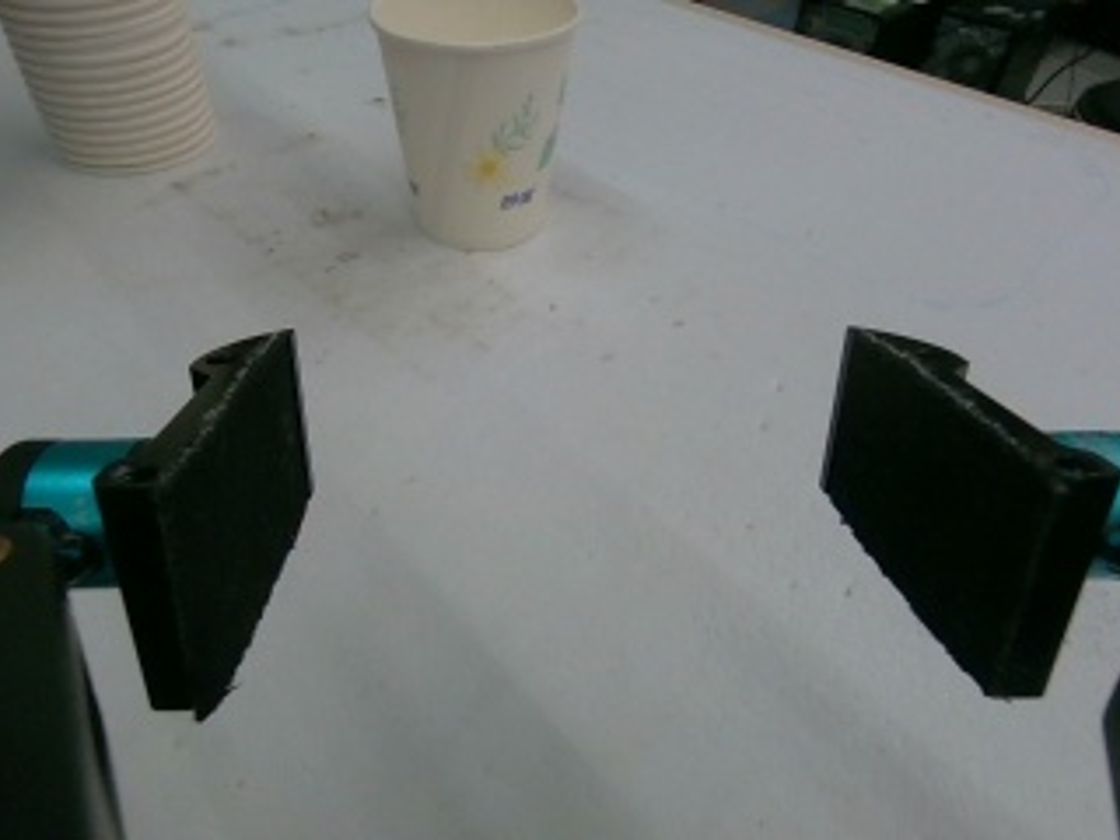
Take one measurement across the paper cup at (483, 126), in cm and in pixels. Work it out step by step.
Real span ≈ 5.7 cm
Opposite edges: (397, 126), (558, 126)
Span in the image = 558 − 397 = 161 px
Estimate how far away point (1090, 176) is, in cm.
34.9
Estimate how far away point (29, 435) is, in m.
0.226
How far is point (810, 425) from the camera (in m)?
0.232
